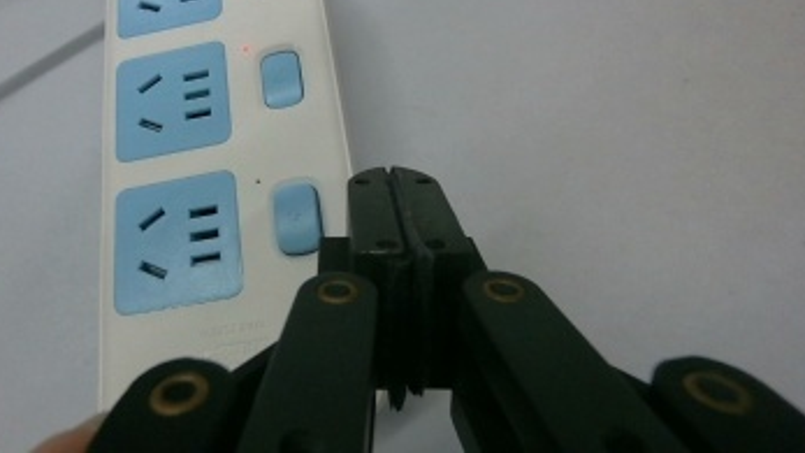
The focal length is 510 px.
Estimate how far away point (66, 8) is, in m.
0.206
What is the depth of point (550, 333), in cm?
6.2
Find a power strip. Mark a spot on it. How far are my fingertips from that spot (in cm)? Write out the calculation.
Where the fingertips would meet: pixel (391, 208), depth ≈ 11.4 cm
Power strip: pixel (207, 128), depth ≈ 14.4 cm
Ahead = object depth - fingertip depth = 14.4 - 11.4 = 3.0 cm
Right of the fingertips ≈ -5.0 cm
Down from the fingertips ≈ -2.1 cm
Straight-line distance = sqrt(ahead^2 + right^2 + down^2) = sqrt(3.0^2 + (-5.0)^2 + (-2.1)^2) = 6.2 cm
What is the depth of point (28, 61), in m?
0.199
